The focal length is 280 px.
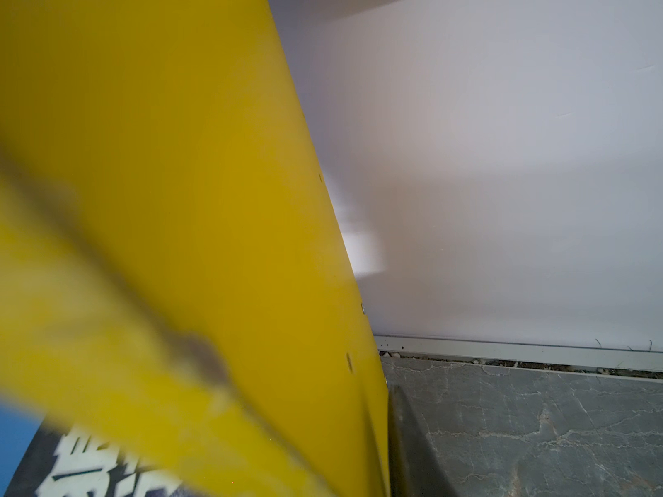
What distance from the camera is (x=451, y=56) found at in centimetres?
17.8

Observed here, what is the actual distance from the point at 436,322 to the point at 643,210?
219mm

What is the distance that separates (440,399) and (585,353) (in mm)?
177

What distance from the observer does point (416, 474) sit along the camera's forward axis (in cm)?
5.4

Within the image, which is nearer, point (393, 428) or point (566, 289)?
point (393, 428)

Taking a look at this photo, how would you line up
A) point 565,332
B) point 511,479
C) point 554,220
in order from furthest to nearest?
point 565,332
point 511,479
point 554,220

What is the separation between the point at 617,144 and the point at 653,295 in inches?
7.00

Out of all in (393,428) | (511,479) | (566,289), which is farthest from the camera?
(566,289)

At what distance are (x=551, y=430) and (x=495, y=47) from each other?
32.8cm

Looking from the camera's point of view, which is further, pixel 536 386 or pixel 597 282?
pixel 536 386

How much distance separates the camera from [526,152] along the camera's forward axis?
0.655 ft

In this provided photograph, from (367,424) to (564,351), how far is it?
0.352 m

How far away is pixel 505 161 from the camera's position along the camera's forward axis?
0.684 ft

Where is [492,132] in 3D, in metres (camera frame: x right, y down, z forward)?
(0.121, -0.082, 0.198)

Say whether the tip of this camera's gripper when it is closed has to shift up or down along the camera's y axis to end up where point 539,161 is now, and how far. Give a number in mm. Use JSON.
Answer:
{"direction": "up", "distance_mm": 111}

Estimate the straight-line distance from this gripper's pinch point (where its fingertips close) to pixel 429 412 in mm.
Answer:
269

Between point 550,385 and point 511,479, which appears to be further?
point 550,385

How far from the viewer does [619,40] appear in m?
0.149

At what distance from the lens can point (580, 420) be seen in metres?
0.262

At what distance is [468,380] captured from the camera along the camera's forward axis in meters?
0.319

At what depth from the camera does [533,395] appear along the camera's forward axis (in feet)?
0.948

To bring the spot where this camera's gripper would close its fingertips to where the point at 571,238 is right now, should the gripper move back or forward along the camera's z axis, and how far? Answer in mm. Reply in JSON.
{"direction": "forward", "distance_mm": 139}

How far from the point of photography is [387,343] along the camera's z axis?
0.383m

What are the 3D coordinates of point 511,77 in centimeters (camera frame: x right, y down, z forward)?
(12.1, -10.8, 17.4)

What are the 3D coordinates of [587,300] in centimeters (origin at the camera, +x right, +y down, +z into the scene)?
(27.3, 5.2, 27.6)

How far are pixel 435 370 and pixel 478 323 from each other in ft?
0.248

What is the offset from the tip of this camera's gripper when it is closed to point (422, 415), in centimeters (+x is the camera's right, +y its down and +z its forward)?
(9.6, 12.7, 21.4)
